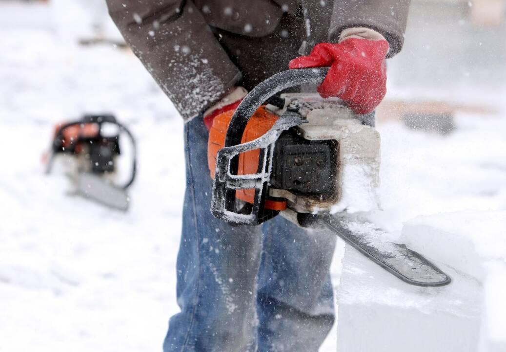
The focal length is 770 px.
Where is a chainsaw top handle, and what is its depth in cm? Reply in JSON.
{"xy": [266, 94], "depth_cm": 107.3}
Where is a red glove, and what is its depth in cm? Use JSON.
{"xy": [351, 71], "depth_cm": 106.4}
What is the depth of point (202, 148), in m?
1.29
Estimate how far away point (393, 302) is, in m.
0.96
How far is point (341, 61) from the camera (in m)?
1.06
